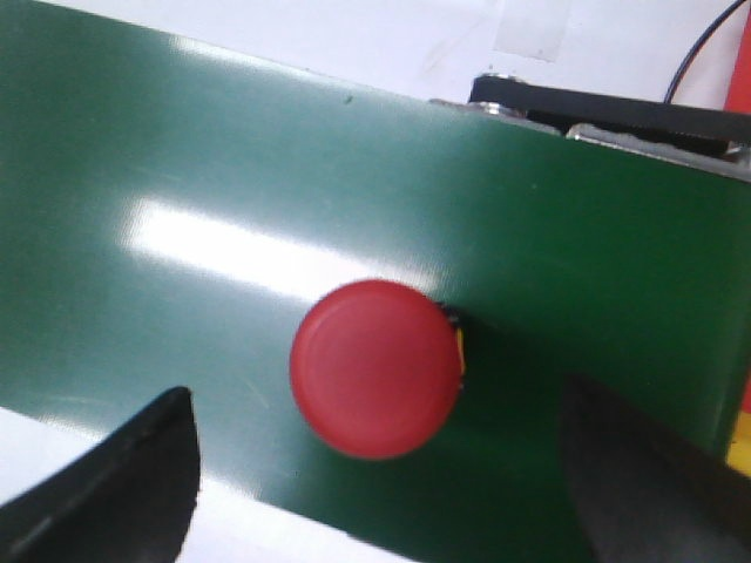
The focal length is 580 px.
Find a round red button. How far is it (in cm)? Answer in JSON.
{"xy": [377, 357], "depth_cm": 11.7}
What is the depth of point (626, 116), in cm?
21.3
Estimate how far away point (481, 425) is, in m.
0.20
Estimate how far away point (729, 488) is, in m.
0.07
